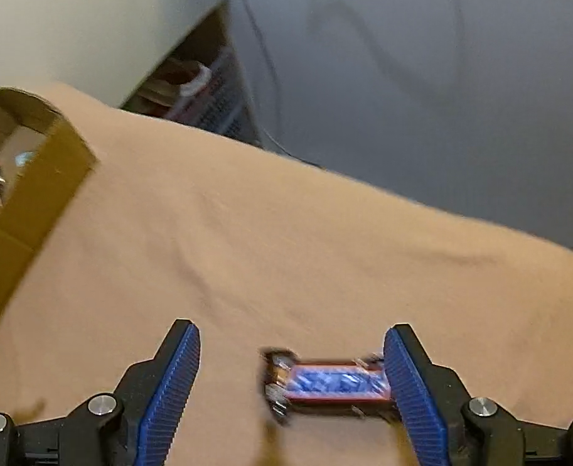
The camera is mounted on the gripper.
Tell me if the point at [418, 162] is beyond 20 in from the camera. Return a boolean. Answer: true
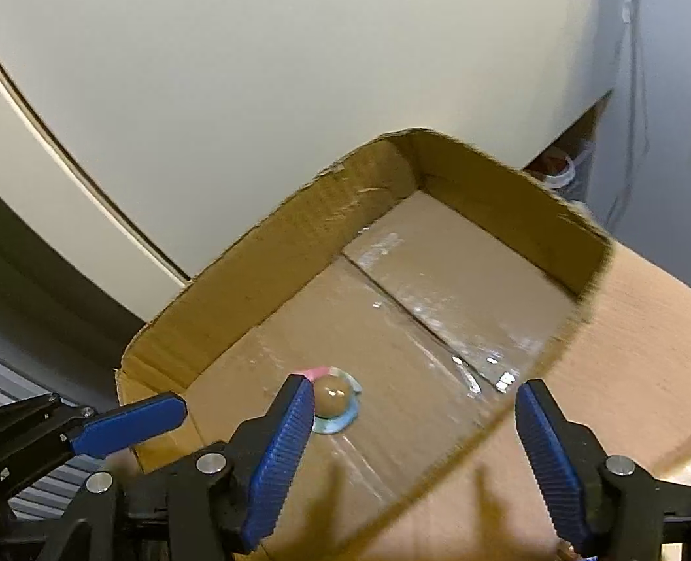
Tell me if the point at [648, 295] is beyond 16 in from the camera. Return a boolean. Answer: false
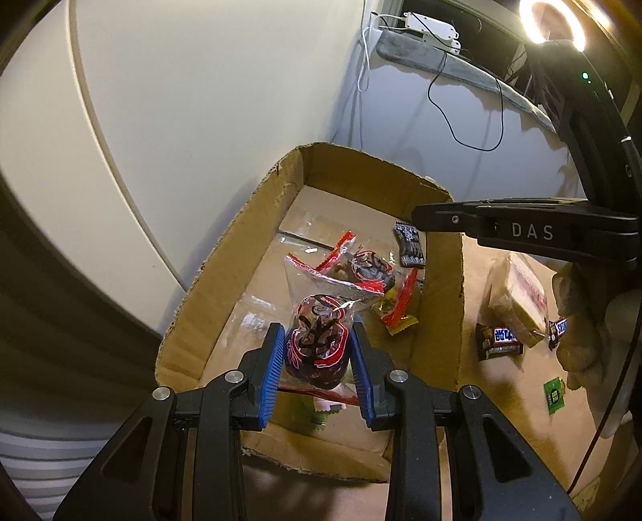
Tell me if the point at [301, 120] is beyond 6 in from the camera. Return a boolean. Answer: true
